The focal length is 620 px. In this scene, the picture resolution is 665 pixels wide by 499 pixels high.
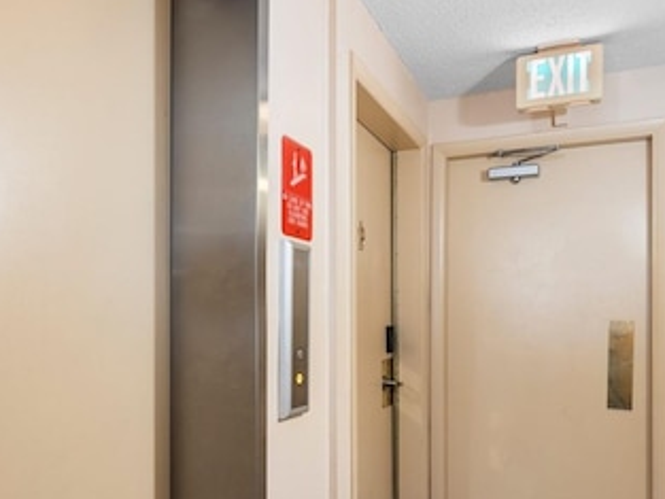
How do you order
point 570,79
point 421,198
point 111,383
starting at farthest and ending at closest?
point 421,198
point 570,79
point 111,383

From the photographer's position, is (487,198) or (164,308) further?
(487,198)

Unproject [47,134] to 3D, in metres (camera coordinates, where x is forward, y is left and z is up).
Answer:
(1.25, 0.58, 0.23)

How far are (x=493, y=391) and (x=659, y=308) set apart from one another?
820mm

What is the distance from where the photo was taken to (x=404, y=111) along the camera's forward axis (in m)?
2.82

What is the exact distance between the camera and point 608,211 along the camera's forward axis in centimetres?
294

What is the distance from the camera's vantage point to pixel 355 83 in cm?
228

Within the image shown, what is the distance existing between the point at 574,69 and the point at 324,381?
5.49 ft

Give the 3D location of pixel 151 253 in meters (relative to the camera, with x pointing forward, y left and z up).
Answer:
(1.53, 0.46, -0.01)

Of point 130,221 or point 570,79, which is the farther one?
point 570,79

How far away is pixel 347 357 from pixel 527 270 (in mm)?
1327

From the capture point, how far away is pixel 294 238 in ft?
5.78

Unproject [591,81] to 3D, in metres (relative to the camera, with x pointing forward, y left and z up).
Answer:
(2.61, -1.03, 0.66)

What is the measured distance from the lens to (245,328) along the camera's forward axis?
59.1 inches

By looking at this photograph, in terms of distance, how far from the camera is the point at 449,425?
3.10 m

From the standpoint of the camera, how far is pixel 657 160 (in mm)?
2828

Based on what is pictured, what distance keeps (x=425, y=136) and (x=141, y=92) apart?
1932 millimetres

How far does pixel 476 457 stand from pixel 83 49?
258 cm

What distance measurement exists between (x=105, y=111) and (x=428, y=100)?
214 centimetres

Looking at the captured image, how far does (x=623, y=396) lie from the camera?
2.85m

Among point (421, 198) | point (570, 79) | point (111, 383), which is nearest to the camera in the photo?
point (111, 383)

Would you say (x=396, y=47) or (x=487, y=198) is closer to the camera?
(x=396, y=47)

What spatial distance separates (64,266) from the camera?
4.12 ft
